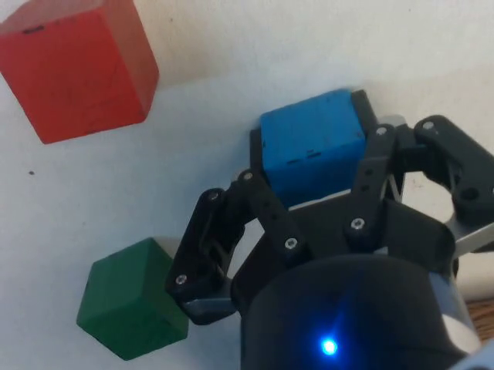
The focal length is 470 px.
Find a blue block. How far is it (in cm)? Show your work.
Pixel: (312, 146)
Edge pixels: (262, 165), (364, 132)
Span in the image = √((364 − 262)² + (165 − 132)²) = 107 px
Physical span ≈ 4.9 cm
Distance from the camera = focal length × physical span / span in the image = 470 × 4.9 / 107 = 21.5 cm
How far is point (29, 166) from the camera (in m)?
0.274
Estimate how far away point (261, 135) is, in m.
0.247
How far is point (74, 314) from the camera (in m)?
0.356
